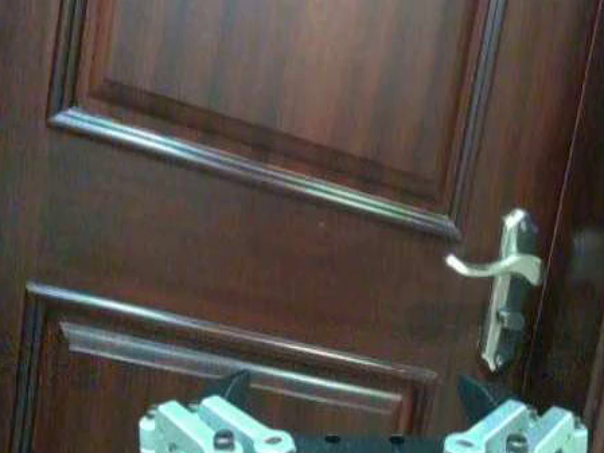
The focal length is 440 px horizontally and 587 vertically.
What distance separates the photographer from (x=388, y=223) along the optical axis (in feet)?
1.578

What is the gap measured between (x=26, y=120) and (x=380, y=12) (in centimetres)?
36.5

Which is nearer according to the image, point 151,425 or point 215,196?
point 151,425

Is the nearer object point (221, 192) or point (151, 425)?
point (151, 425)

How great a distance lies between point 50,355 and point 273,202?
257 millimetres

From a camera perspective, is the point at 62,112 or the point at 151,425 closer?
the point at 151,425

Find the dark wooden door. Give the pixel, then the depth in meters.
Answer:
[300,114], 0.467 meters

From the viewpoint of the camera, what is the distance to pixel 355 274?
482 millimetres

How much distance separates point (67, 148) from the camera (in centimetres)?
45.1

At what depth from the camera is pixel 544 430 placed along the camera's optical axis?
0.452 ft

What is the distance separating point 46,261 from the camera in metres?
0.457

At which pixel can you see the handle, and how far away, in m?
[502, 282], 0.482 m

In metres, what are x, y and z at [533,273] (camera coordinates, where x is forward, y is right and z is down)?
(0.450, 0.247, 0.038)

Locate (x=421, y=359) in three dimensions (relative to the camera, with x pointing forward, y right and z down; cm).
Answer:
(49.5, 13.8, 11.6)

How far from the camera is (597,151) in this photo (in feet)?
1.474

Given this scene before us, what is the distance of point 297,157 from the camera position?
47.0 centimetres

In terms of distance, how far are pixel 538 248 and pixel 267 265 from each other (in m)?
0.313

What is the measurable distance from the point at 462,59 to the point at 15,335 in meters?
0.517

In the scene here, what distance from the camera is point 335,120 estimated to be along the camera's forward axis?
470 millimetres
